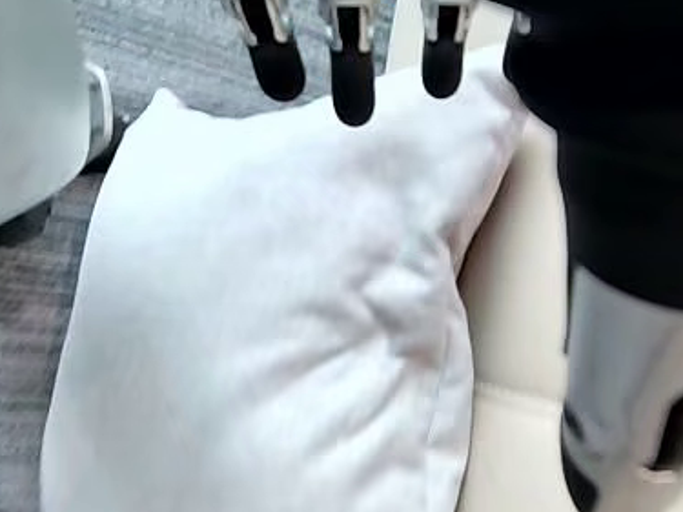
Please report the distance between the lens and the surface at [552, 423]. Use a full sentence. Along the camera's viewing axis, the surface at [552, 423] is 29.0 cm out.
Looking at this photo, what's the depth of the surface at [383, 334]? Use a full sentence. The surface at [383, 334] sits 28.2 cm from the camera.
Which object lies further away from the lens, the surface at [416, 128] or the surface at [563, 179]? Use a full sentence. As for the surface at [416, 128] and the surface at [563, 179], the farther away is the surface at [416, 128].
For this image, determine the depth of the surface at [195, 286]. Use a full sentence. The surface at [195, 286] appears at a camera distance of 31.4 cm.
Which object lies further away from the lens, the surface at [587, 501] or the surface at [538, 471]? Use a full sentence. When the surface at [587, 501] and the surface at [538, 471] are compared by camera distance, the farther is the surface at [538, 471].
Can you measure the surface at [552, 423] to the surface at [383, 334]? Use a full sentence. In the real scene, the surface at [552, 423] and the surface at [383, 334] are separated by 10.4 cm, point to point.
